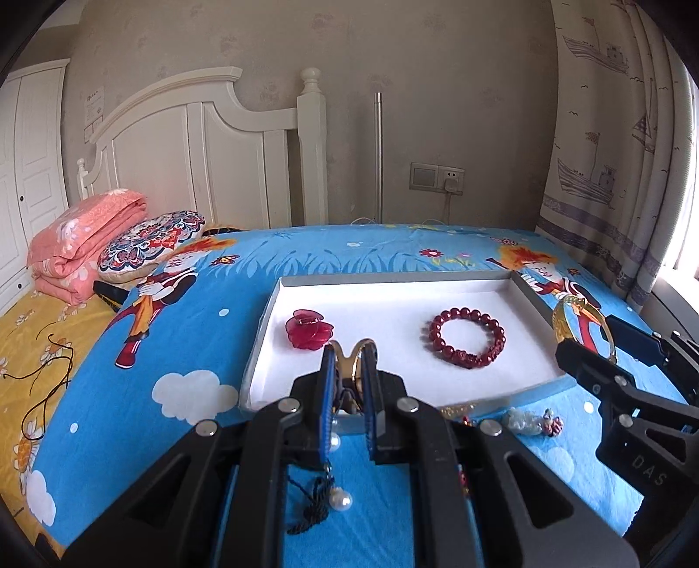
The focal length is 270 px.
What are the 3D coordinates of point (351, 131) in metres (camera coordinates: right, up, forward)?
(0.009, 0.484, 0.736)

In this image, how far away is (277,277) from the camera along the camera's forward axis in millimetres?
356

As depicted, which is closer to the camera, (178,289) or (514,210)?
(178,289)

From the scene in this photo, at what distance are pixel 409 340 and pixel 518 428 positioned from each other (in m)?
0.131

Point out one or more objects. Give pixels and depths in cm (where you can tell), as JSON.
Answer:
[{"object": "red bead bracelet", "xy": [465, 343]}, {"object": "curtain", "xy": [612, 175]}, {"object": "gold ornament", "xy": [352, 356]}, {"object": "white headboard", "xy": [197, 153], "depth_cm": 78.0}, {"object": "gold bangle", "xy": [558, 310]}, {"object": "white tray", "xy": [393, 280], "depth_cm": 30.0}]

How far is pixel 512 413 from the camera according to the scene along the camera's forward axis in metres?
0.159

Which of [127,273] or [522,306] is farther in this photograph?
[127,273]

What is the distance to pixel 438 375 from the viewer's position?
0.210 m

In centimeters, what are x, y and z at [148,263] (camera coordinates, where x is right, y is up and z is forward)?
(-49.4, 6.1, 53.0)

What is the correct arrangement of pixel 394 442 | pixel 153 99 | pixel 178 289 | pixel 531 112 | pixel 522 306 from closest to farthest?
1. pixel 394 442
2. pixel 522 306
3. pixel 178 289
4. pixel 531 112
5. pixel 153 99

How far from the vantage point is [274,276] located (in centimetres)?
35.9

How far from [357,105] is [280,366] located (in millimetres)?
788

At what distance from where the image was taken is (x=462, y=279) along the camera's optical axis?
0.304 meters

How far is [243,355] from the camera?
0.771 feet

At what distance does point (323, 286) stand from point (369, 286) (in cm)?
5.1

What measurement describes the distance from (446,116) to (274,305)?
77.0 cm

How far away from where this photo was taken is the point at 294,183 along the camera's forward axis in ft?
2.676

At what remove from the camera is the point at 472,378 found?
0.667 feet
